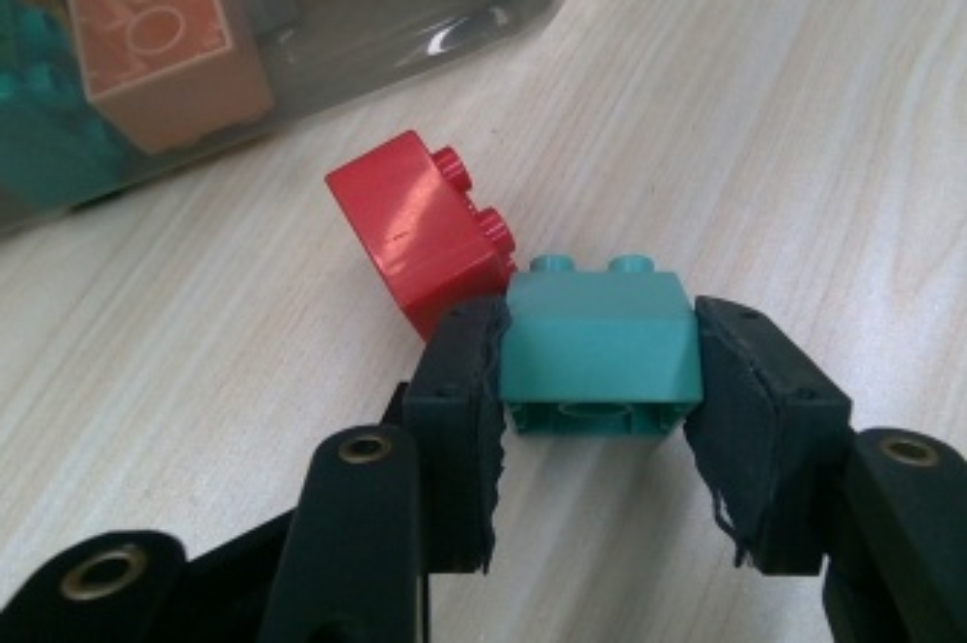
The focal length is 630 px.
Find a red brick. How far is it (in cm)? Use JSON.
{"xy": [415, 233], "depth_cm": 10.5}
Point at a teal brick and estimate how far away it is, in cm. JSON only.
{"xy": [597, 343], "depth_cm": 8.9}
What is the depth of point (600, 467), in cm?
12.4
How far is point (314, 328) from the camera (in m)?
0.138
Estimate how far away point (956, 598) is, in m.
0.049
